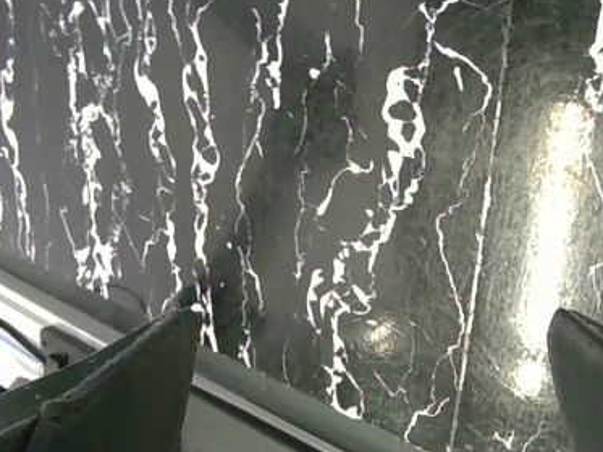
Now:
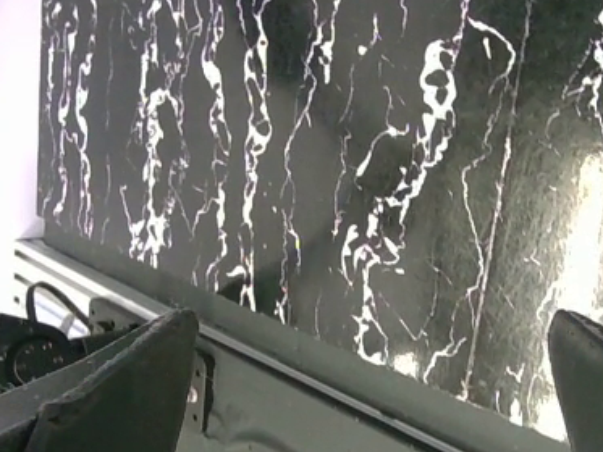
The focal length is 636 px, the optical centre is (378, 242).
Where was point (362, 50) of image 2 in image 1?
[315, 73]
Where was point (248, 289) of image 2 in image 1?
[208, 329]
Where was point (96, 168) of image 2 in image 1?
[31, 187]
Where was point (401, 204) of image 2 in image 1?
[369, 249]
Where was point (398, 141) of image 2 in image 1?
[361, 179]
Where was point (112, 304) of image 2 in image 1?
[65, 334]
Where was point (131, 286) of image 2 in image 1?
[86, 313]
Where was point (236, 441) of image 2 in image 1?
out of view
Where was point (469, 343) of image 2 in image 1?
[452, 404]
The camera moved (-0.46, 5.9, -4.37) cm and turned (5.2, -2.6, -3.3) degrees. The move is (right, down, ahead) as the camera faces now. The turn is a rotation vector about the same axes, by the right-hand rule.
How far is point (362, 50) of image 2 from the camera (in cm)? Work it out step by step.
Same point in image 1: (315, 73)
Lens distortion: small
Corrected for the turn = (315, 73) rotated by (-5.2, 2.6, 3.3) degrees = (353, 131)
Disparity in y = 131 - 50 = 81 px
Pixels from centre = 131 - 242 = -111 px
Depth = (focal length * move down - pixels from centre * move ahead) / disparity = (636 * 5.9 - (-111) * (-4.37)) / 81 = (3752.4 - 485.07) / 81 = 3267.33 / 81 = 40.3 cm
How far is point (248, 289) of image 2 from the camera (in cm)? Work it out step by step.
Same point in image 1: (208, 329)
Lens distortion: small
Corrected for the turn = (208, 329) rotated by (-5.2, 2.6, 3.3) degrees = (230, 378)
Disparity in y = 378 - 289 = 89 px
Pixels from centre = 378 - 242 = 136 px
Depth = (focal length * move down - pixels from centre * move ahead) / disparity = (636 * 5.9 - 136 * (-4.37)) / 89 = (3752.4 - (-594.32)) / 89 = 4346.72 / 89 = 48.8 cm
